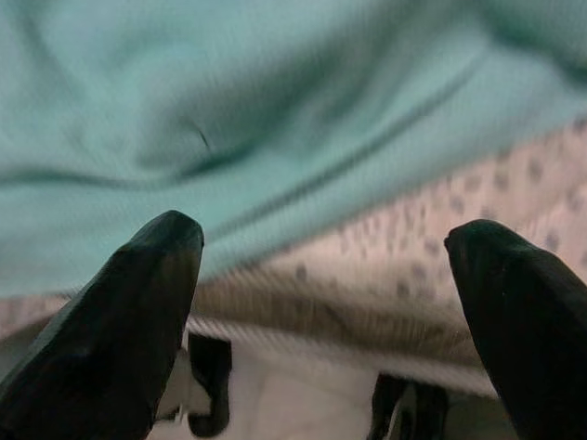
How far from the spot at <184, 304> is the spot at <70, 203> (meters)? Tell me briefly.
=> Roughly 0.128 meters in a straight line.
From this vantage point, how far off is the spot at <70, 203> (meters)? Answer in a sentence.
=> The depth is 0.183 meters.
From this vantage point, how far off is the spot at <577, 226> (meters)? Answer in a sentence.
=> It's about 0.168 meters away.
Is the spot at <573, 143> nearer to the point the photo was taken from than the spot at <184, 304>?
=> no
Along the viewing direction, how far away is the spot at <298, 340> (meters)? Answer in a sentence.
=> It's about 0.199 meters away.
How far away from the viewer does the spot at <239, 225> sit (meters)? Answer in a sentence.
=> It's about 0.171 meters away.
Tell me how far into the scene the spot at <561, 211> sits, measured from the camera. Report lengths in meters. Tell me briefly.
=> About 0.170 meters.
